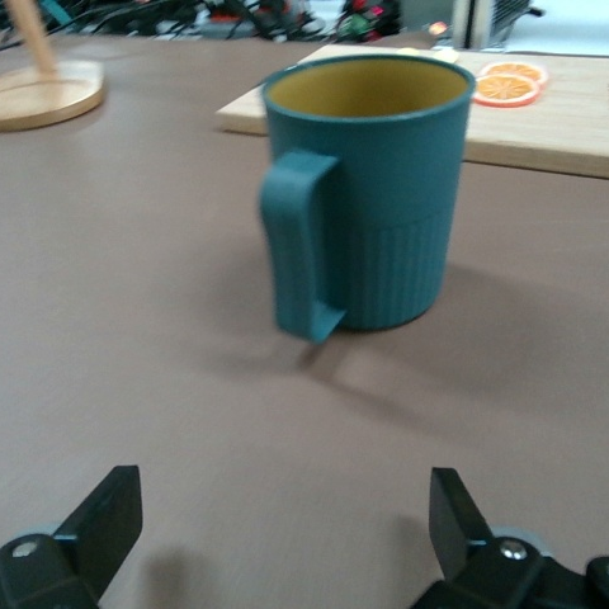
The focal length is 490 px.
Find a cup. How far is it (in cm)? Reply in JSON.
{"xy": [369, 190], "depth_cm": 17.5}
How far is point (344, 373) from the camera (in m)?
0.204
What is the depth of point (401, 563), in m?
0.145
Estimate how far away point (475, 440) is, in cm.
17.6
